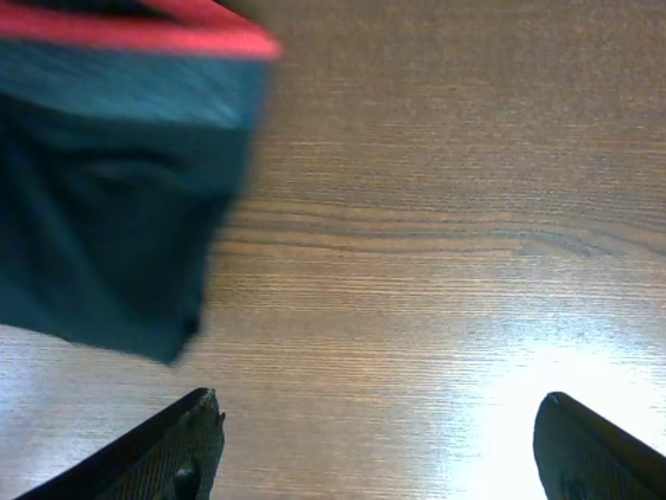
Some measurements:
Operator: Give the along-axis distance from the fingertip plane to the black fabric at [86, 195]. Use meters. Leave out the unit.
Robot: 0.207
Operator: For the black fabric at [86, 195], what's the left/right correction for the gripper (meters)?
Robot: left 0.192
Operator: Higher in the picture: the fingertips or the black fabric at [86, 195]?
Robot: the black fabric at [86, 195]
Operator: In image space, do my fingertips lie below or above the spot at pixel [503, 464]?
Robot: above
